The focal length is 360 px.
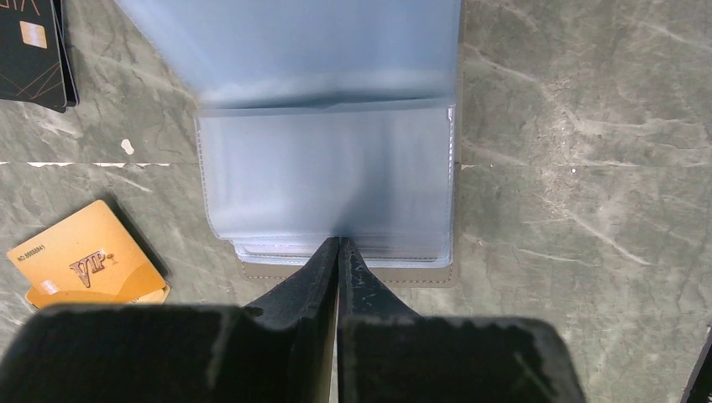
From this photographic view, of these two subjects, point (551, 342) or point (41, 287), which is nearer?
point (551, 342)

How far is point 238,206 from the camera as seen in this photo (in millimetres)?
145

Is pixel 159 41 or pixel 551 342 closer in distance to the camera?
pixel 551 342

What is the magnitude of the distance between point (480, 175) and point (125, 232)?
170 mm

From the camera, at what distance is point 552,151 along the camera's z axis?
0.438ft

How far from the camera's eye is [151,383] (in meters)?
0.029

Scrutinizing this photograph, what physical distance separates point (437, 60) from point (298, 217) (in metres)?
0.077

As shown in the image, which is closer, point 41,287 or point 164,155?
point 164,155

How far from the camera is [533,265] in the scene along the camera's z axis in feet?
0.501

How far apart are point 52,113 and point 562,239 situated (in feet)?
0.766

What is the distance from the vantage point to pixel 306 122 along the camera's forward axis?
129 millimetres

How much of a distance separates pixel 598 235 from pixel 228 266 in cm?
16.7

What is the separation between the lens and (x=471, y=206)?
0.484ft

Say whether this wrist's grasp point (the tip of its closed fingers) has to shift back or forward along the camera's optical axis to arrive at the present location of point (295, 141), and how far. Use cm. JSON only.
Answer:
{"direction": "back", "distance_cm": 1.8}

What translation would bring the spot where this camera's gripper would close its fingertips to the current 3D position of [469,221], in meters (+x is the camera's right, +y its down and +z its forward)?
(0.054, -0.010, 0.001)

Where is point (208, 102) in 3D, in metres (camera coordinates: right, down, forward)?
(-0.056, -0.039, 0.139)

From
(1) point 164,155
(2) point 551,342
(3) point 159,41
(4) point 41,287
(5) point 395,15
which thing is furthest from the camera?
(4) point 41,287

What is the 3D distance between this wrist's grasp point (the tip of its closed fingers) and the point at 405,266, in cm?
3.0

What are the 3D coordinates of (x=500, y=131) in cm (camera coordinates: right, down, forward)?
(5.4, -2.7, 13.4)

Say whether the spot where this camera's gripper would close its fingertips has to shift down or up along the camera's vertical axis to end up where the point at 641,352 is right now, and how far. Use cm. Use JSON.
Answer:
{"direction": "down", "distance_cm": 4.9}

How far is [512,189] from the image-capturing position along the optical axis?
0.142 m

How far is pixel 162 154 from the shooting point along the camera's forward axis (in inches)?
6.49

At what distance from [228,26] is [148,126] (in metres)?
0.068

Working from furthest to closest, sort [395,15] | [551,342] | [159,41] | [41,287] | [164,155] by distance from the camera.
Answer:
[41,287] > [164,155] > [159,41] > [395,15] > [551,342]

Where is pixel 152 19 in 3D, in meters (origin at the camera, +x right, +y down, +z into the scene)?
(-0.076, -0.069, 0.134)

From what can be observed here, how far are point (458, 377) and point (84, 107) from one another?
196mm

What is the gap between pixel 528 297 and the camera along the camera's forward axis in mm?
159
